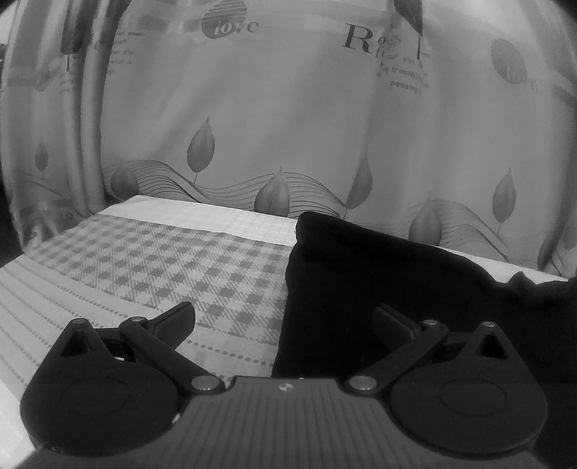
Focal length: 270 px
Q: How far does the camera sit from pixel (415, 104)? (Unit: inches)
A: 11.7
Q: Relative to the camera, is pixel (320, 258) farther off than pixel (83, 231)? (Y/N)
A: N.
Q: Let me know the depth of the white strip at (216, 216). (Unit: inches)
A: 15.6
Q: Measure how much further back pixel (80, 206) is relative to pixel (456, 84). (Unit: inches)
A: 5.3
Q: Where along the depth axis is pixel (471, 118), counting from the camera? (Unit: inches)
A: 11.5
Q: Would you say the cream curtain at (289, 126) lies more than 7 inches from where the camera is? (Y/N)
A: Y.
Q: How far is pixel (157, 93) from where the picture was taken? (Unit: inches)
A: 14.2
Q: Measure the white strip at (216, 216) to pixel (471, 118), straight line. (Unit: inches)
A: 16.4
